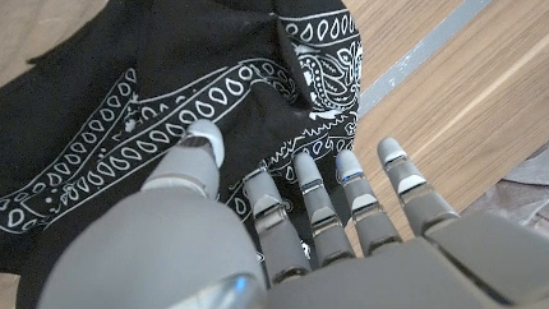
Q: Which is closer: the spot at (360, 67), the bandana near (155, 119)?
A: The bandana near (155, 119)
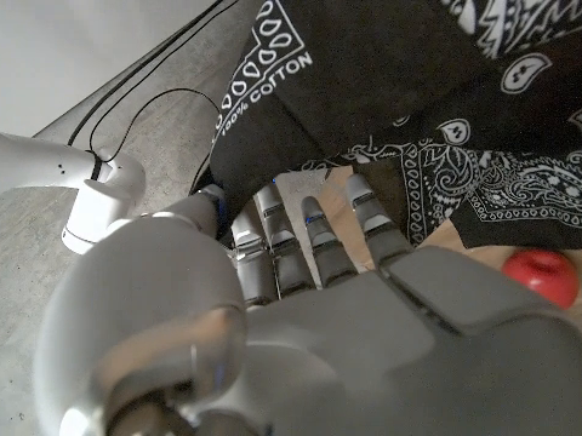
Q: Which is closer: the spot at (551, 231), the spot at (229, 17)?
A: The spot at (551, 231)
